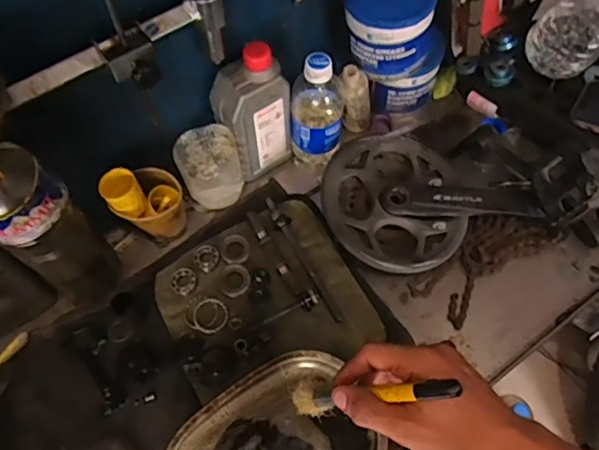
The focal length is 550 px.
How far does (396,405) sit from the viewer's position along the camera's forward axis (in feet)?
1.335

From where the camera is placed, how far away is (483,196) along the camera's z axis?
65.8 centimetres

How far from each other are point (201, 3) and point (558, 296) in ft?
1.586

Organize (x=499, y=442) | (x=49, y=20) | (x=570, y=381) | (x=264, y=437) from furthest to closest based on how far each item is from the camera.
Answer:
(x=570, y=381) → (x=264, y=437) → (x=49, y=20) → (x=499, y=442)

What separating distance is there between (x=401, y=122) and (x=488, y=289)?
0.884 ft

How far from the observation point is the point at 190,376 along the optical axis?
1.936 ft

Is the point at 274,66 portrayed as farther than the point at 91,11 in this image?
Yes

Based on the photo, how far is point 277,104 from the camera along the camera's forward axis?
631mm

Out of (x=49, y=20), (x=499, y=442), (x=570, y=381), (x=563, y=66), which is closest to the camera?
(x=499, y=442)

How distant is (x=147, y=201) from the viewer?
2.000 ft

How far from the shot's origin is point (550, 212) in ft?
2.068

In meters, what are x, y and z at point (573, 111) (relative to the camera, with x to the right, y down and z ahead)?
(0.339, -0.140, 0.675)

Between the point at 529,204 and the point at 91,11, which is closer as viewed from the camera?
the point at 91,11

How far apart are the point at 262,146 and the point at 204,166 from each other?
7.9 centimetres

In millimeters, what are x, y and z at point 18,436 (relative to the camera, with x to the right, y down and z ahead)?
(-290, 218, 564)

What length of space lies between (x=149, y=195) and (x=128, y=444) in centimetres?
26.6

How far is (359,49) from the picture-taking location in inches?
25.46

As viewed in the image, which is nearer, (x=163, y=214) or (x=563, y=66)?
(x=163, y=214)

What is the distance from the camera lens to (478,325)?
60.1 centimetres

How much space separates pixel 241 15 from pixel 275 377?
1.227ft

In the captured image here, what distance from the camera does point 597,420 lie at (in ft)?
4.042

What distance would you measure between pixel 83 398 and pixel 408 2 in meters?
0.557

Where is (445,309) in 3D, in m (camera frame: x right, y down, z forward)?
(0.165, 0.095, 0.617)
